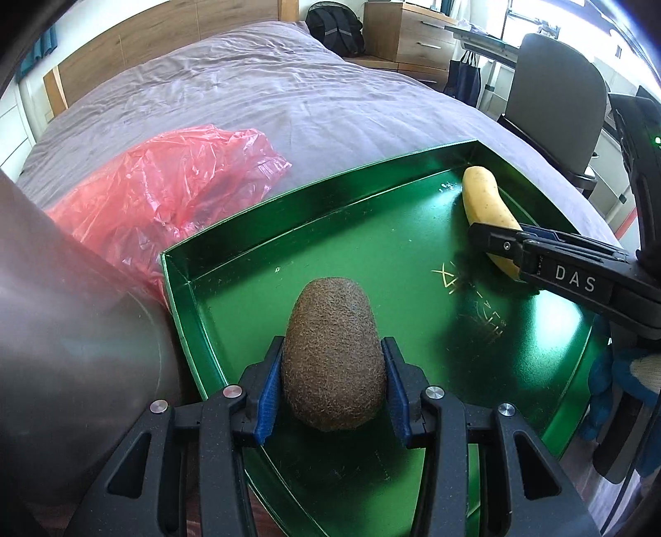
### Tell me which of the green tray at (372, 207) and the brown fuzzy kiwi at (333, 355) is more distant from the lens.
the green tray

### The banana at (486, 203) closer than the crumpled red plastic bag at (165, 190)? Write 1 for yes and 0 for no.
0

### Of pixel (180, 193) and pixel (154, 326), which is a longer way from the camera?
pixel (180, 193)

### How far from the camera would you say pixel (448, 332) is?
about 13.2 cm

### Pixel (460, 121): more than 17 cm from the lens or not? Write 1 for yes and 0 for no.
1

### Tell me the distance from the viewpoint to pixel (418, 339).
about 13.0 cm

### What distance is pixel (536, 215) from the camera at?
about 18.1 cm

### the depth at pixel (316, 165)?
about 19.7 cm

